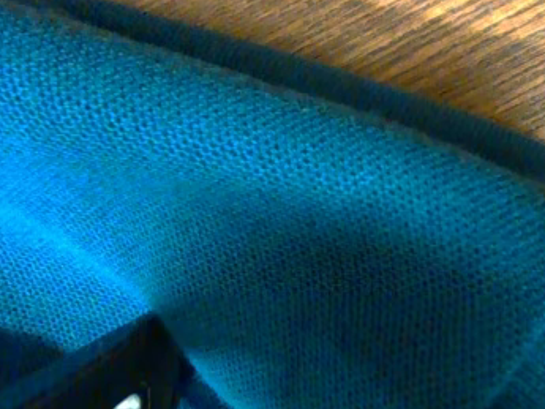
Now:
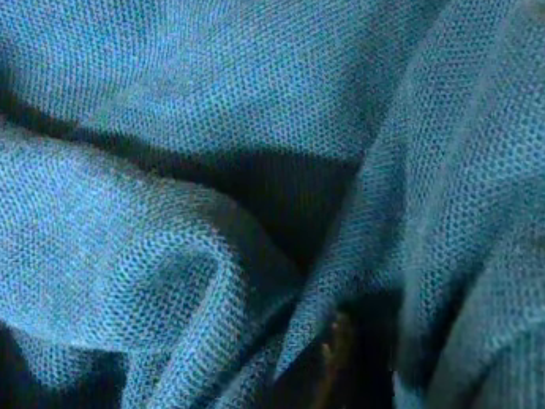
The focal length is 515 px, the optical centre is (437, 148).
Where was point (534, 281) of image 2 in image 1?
out of view
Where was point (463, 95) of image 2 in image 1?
out of view
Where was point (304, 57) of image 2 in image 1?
out of view
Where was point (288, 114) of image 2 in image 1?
out of view
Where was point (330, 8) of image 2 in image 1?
out of view
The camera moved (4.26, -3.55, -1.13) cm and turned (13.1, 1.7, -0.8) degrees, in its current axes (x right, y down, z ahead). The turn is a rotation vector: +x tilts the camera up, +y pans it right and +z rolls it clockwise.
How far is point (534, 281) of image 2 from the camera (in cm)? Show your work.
Same point in image 1: out of view, so can't triangulate
Depth by eye ≈ 6.5 cm
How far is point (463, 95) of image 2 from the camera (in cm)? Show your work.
Same point in image 1: out of view, so can't triangulate
Depth by eye ≈ 9.1 cm
